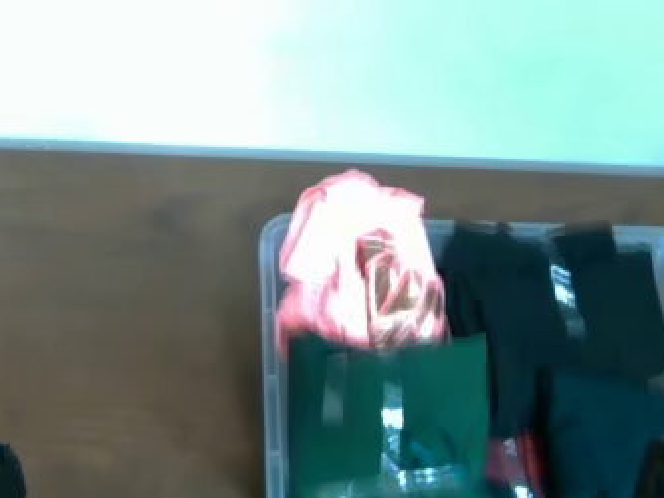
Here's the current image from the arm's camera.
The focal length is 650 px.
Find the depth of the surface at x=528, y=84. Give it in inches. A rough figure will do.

It's 27 inches away.

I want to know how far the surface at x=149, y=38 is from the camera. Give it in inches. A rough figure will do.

Somewhere near 23 inches.

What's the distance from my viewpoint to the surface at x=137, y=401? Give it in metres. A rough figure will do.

Its depth is about 0.53 metres.

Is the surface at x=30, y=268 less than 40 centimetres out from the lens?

nope

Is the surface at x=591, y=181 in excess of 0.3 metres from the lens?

yep

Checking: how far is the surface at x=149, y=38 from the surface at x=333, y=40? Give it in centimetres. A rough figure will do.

Estimated: 17 centimetres.

